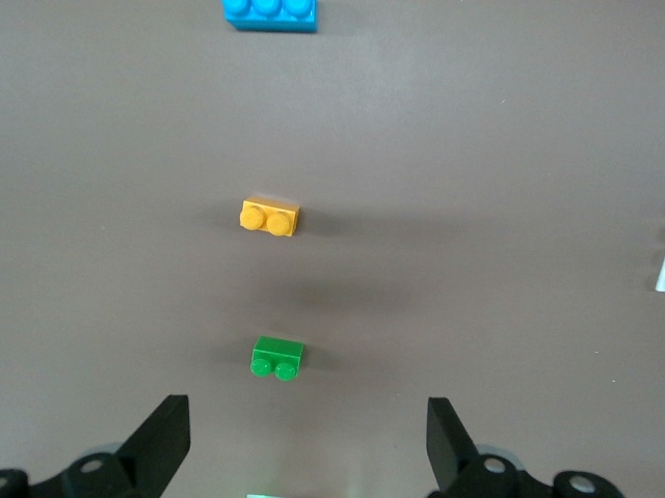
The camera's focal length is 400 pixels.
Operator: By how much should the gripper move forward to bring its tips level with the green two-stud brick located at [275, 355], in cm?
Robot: 35.5cm
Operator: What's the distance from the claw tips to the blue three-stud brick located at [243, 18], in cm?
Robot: 40.7cm
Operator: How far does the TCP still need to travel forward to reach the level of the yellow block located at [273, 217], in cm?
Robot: 31.2cm
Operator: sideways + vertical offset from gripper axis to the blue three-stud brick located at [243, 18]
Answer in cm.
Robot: left: 8.6cm, up: 28.5cm
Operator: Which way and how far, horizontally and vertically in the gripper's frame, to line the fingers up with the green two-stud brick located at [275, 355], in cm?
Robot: left: 6.9cm, down: 10.3cm
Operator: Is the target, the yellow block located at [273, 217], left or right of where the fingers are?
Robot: left
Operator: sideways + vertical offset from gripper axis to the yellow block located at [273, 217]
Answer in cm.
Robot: left: 6.2cm, up: 7.7cm
